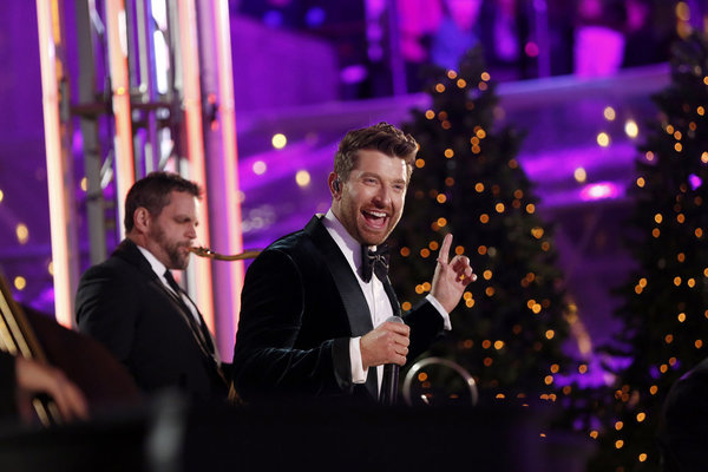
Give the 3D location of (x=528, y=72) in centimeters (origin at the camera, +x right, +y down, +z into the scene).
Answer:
(153, -144, 2014)

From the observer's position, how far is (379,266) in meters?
5.30

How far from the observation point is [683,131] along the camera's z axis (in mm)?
12133

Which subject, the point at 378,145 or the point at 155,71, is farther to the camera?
the point at 155,71

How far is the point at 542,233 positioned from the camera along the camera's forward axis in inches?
478

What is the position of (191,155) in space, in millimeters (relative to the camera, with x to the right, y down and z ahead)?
(-639, -318, 9008)

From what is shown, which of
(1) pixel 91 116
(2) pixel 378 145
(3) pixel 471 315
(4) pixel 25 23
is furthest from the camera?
(4) pixel 25 23

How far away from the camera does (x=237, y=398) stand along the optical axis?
18.9 feet

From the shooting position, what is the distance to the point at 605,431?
1170cm

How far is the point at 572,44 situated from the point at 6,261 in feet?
18.0

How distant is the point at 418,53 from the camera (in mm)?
20672

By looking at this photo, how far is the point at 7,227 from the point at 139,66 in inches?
368

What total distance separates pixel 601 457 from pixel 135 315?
5.60m

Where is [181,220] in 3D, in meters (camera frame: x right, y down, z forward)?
(-0.51, -0.05, 6.80)

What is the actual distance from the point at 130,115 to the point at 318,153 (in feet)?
28.4

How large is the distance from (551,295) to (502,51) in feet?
28.3

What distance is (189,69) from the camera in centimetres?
898

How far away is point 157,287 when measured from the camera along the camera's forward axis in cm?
649

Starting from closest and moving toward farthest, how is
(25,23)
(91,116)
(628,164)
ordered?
(91,116), (628,164), (25,23)

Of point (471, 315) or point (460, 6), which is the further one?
point (460, 6)

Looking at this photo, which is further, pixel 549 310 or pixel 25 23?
pixel 25 23

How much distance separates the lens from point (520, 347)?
1183 centimetres

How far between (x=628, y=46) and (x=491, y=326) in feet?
27.0
